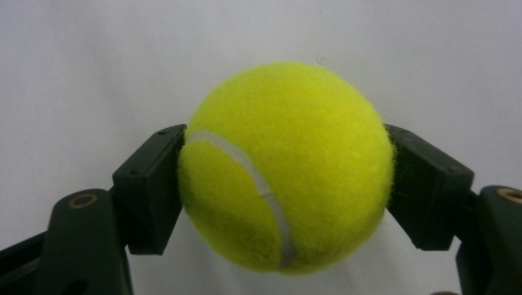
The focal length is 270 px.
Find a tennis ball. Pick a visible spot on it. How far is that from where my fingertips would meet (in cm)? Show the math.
Where the fingertips would meet: pixel (281, 162), depth ≈ 11.2 cm
Tennis ball: pixel (285, 164), depth ≈ 6.9 cm
Forward = object depth - fingertip depth = 6.9 - 11.2 = -4.3 cm
Right of the fingertips ≈ -0.3 cm
Down from the fingertips ≈ -0.2 cm
Distance = sqrt(forward^2 + right^2 + down^2) = sqrt((-4.3)^2 + (-0.3)^2 + (-0.2)^2) = 4.3 cm
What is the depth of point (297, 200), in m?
0.069
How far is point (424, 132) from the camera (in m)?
0.129
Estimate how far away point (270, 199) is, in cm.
7.0
